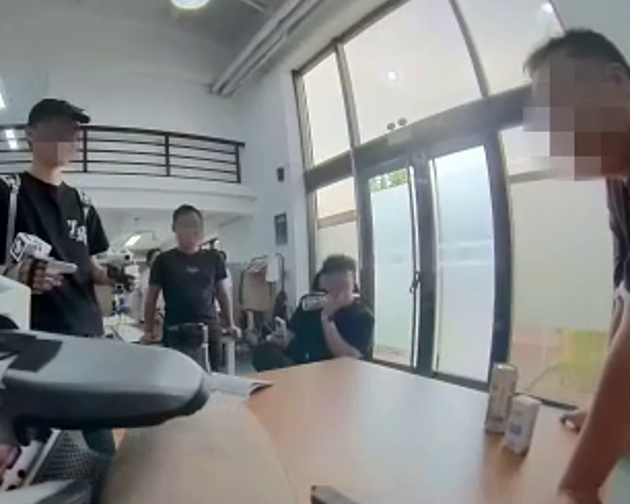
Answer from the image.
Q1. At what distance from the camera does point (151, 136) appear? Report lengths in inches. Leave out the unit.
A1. 159.7

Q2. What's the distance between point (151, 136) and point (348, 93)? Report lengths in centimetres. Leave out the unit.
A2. 268.0

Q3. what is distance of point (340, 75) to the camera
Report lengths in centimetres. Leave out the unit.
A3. 400.9

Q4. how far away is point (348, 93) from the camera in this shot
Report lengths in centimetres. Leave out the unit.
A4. 395.5

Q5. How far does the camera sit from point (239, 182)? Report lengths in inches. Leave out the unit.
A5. 193.7

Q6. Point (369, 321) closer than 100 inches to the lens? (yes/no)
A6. yes

